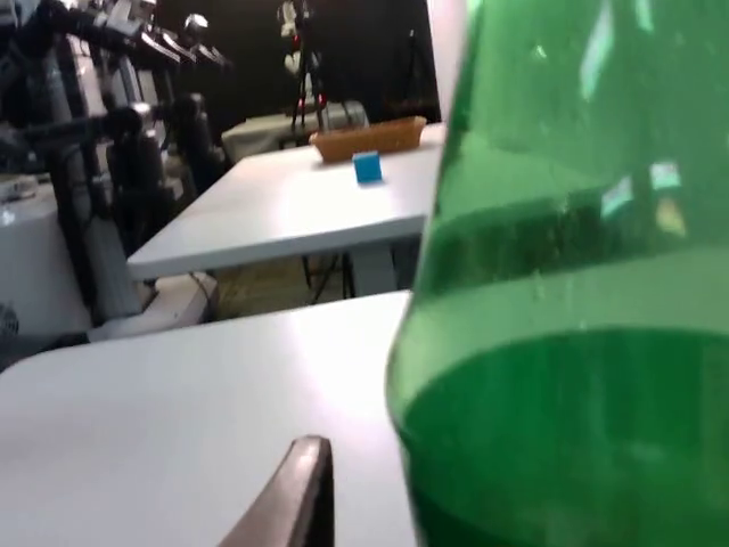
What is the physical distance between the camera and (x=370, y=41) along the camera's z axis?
384.8 cm

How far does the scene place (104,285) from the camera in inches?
59.24

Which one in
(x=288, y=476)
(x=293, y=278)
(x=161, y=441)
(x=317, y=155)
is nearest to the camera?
(x=288, y=476)

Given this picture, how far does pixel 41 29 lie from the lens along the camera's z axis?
1.176 meters

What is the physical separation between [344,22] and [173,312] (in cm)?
281.3

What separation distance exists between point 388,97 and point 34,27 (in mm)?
2961

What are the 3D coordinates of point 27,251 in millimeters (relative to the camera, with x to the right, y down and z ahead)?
(-673, -85, 1407)

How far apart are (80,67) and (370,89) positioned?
2.748 metres

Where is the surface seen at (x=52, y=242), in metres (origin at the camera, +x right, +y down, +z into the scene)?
(-0.639, -0.106, 1.443)

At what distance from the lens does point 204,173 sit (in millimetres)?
1756

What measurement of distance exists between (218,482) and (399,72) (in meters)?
3.785

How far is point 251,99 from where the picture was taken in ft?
13.050

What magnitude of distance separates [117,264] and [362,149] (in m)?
0.621

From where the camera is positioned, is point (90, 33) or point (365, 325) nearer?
point (365, 325)

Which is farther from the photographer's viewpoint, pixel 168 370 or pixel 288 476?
pixel 168 370

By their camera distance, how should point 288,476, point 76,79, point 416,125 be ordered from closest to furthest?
point 288,476 < point 76,79 < point 416,125

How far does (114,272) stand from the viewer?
4.916ft

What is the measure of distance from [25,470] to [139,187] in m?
0.967

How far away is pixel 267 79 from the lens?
3.943 meters

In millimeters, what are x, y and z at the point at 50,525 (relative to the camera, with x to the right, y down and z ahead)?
(-171, 127, 384)

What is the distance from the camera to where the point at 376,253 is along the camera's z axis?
1017 millimetres

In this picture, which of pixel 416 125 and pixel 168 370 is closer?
pixel 168 370

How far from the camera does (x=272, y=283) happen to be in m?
3.065
